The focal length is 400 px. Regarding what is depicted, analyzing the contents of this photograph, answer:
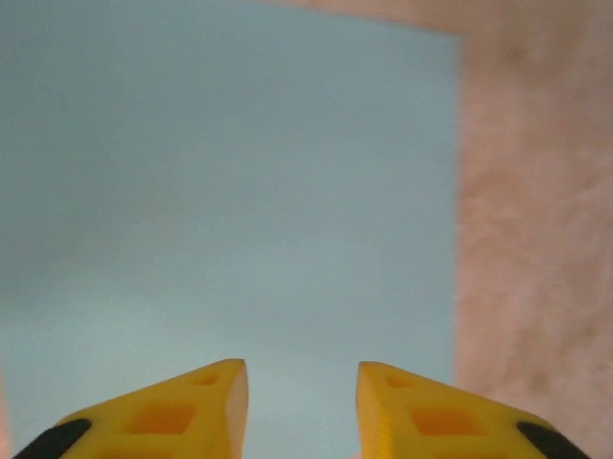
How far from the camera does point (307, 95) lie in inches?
6.08

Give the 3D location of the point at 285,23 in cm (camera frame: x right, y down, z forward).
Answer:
(-0.8, -7.5, 14.7)

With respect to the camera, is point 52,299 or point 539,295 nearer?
point 52,299

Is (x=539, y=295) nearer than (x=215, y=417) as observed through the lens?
No

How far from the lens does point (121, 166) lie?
0.123 metres

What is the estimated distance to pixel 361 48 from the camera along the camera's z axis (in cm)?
16.6

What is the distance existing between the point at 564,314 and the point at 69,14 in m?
0.324

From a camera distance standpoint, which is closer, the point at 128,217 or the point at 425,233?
the point at 128,217

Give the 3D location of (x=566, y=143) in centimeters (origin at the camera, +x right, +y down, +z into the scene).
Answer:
(16.6, -5.5, 25.8)

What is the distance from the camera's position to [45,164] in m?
0.112

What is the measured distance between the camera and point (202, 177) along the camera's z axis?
137mm

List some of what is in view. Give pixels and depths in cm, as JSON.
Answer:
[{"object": "sheet", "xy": [234, 190], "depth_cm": 14.3}]

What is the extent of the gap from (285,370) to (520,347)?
0.173m

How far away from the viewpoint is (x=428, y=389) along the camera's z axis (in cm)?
7.6

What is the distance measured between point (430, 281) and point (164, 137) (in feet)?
0.469

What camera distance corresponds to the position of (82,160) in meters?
0.117

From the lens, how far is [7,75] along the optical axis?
106mm

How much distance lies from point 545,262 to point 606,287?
97 millimetres
